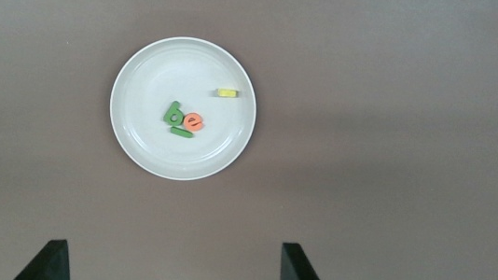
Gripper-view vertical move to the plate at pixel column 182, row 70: up
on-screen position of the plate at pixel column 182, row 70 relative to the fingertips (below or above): above
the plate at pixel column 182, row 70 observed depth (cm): 49.5
